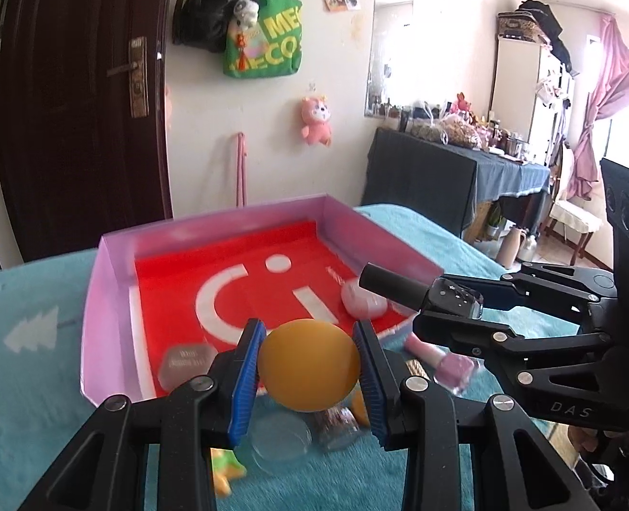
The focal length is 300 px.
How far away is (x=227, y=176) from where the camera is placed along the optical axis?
1.253m

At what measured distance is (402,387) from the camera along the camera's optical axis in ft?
0.248

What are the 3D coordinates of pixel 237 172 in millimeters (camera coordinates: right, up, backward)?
(-337, 365, -1234)

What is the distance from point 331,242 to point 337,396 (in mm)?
333

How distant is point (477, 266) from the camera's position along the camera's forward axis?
1.330 feet

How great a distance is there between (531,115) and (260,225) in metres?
2.315

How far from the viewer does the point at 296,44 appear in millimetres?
944

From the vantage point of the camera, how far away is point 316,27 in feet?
3.488

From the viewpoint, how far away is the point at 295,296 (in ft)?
1.058

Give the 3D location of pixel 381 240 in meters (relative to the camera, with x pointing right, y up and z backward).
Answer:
(0.078, 0.017, -0.338)

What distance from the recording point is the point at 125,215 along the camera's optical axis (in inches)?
34.35

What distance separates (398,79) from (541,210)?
4.575 ft

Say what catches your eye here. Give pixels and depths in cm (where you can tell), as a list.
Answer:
- glitter jar (334, 423): 17.4 cm
- lilac box (92, 306): 19.2 cm
- pink nail polish bottle (442, 361): 23.4 cm
- clear round lid (281, 435)

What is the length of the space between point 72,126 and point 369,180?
1469 millimetres

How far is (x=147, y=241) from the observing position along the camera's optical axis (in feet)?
1.000

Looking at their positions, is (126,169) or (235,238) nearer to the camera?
(235,238)

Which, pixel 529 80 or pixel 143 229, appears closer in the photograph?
pixel 143 229

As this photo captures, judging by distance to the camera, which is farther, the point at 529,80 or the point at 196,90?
the point at 529,80
